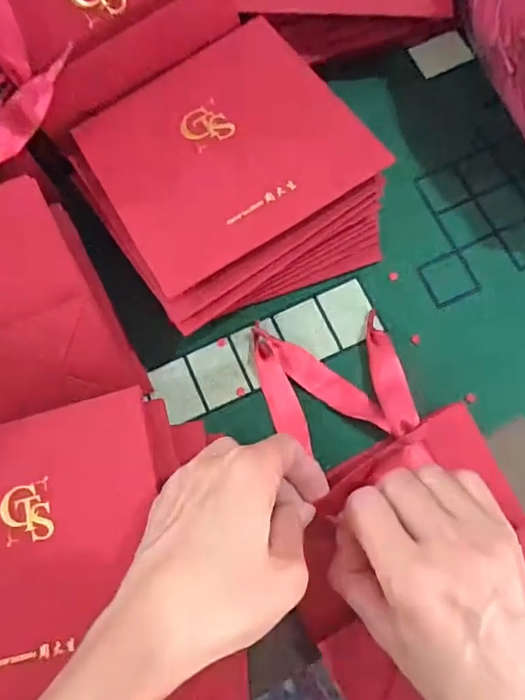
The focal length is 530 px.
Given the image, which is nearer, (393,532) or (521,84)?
(393,532)

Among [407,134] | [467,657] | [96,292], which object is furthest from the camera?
[407,134]

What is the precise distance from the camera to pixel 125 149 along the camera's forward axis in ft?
1.02

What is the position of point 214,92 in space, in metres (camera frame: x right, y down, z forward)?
(-0.029, -0.154, 0.315)

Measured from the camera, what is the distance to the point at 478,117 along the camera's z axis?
0.36 m

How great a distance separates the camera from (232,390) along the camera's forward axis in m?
0.34

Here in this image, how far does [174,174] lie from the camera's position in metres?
0.30

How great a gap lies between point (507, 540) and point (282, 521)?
0.330 ft

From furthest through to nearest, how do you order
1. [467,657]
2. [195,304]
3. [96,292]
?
[96,292]
[195,304]
[467,657]

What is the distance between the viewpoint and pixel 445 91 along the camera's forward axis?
14.58 inches

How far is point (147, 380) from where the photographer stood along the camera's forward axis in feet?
1.12

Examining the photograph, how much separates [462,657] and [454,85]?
351 millimetres

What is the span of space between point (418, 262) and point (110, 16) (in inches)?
9.27

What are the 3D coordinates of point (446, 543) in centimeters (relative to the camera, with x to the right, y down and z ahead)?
(7.8, 8.2, 22.4)

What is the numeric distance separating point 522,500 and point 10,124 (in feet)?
1.20

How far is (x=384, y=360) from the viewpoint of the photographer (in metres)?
0.32

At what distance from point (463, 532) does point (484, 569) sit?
0.056 feet

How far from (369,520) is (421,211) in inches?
8.33

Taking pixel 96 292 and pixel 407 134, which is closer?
pixel 96 292

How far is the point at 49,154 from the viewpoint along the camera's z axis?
1.093 ft

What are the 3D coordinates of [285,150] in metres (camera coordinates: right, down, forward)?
(0.013, -0.111, 0.294)

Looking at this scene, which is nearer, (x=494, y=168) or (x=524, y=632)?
(x=524, y=632)

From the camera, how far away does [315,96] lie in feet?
0.98
